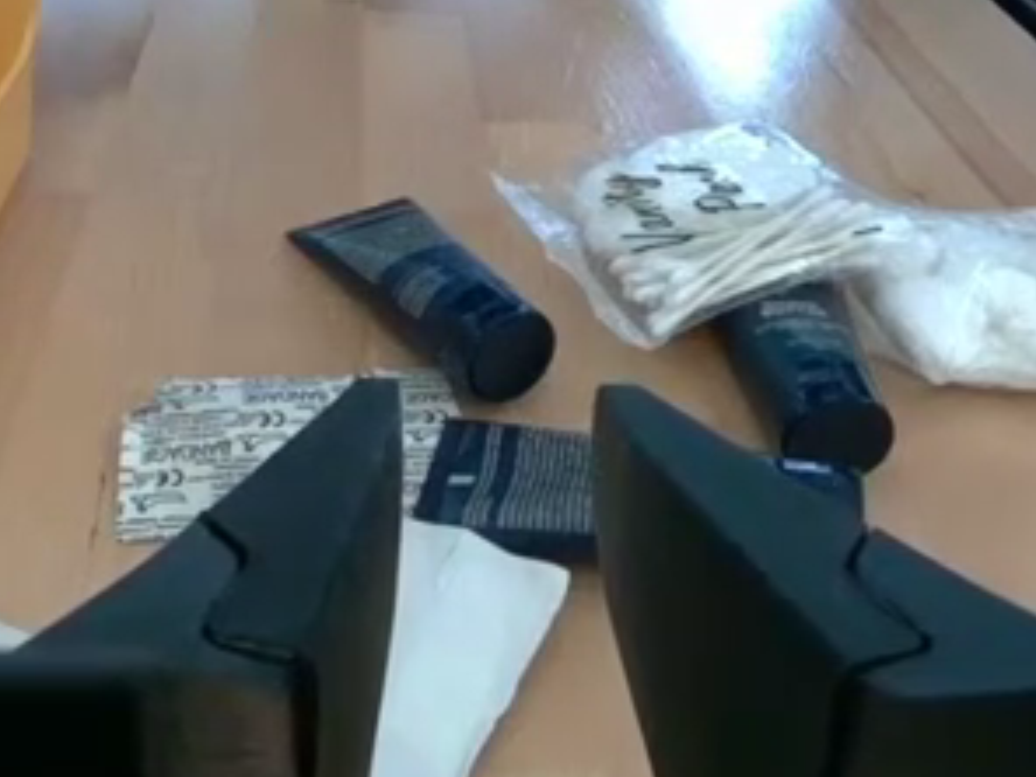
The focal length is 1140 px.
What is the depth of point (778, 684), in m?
0.066
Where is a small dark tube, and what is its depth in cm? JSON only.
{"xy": [390, 253], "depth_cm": 34.2}
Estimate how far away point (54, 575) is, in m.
0.260
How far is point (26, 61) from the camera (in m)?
0.356
